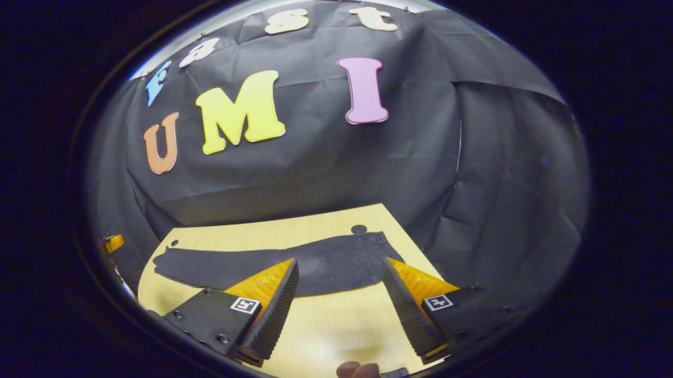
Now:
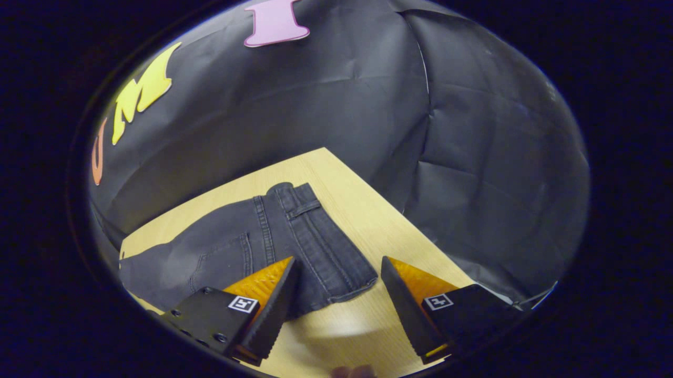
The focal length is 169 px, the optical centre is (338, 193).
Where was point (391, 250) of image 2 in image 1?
[412, 263]
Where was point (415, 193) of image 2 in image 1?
[433, 238]
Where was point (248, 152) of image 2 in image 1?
[333, 198]
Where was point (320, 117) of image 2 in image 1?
[383, 183]
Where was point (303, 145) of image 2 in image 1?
[367, 198]
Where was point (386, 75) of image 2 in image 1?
[431, 156]
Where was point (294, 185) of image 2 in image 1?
[368, 229]
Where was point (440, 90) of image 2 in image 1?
[466, 167]
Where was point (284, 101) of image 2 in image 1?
[364, 170]
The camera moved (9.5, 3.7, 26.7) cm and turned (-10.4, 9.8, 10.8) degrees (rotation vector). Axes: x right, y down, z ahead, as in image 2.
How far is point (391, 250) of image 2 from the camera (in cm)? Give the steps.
Same point in image 1: (412, 263)
Lens distortion: too large to triangulate
Depth ≈ 14.2 cm
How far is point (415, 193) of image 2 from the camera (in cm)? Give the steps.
Same point in image 1: (433, 238)
Lens distortion: too large to triangulate
Depth ≈ 70.5 cm
